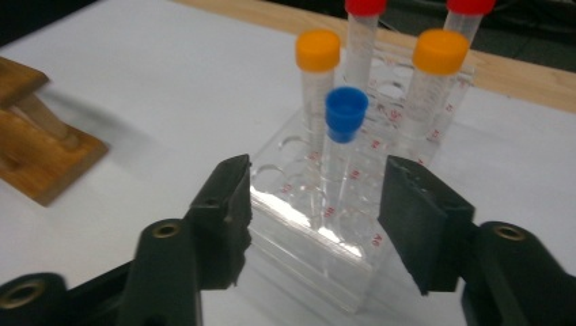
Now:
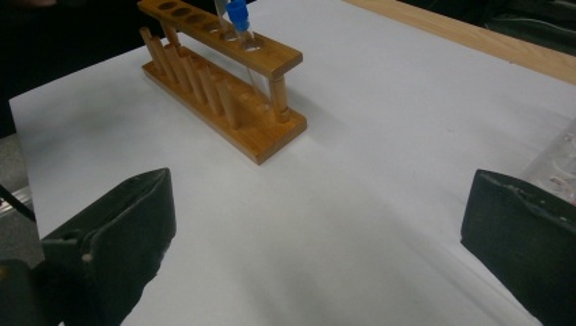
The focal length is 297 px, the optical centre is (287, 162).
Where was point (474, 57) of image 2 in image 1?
[291, 43]
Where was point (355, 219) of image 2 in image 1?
hidden
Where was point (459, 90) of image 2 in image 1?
[272, 79]
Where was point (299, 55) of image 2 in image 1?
[40, 75]
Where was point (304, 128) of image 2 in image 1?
[104, 152]
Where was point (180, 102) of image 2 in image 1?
out of view
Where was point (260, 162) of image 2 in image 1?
[45, 203]
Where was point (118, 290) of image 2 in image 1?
on the gripper
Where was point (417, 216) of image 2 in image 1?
hidden
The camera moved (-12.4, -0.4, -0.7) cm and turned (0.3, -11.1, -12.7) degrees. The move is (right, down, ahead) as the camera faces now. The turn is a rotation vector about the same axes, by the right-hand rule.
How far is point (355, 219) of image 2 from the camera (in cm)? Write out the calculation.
Same point in image 1: hidden, so can't triangulate
Depth by eye ≈ 23.5 cm
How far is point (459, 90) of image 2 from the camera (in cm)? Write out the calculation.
Same point in image 1: (272, 79)
Lens distortion: small
With the camera's turn undone = (272, 79) rotated by (-0.3, 11.1, 12.7) degrees = (348, 85)
Parallax in x = 348 - 459 = -111 px
Pixels from centre = 348 - 287 = 61 px
Depth = (focal length * move right - pixels from centre * move ahead) / parallax = (297 * (-12.4) - 61 * (-0.7)) / (-111) = (-3682.8 - (-42.7)) / (-111) = -3640.1 / (-111) = 32.8 cm
